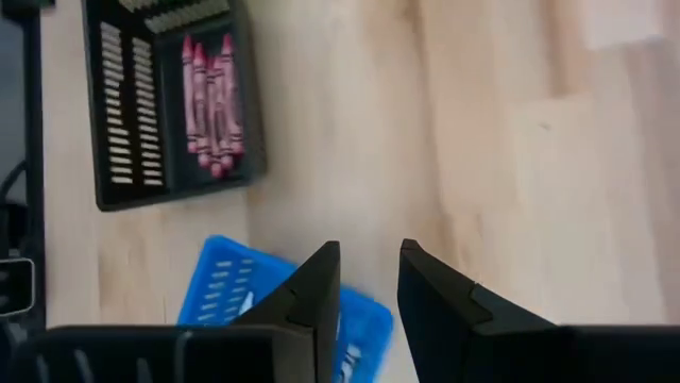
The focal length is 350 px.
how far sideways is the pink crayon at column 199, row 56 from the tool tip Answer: 11.6 cm left.
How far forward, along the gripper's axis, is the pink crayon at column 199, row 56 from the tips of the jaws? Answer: Looks like 18.5 cm.
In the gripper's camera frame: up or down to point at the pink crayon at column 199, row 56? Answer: Up, in its own frame.
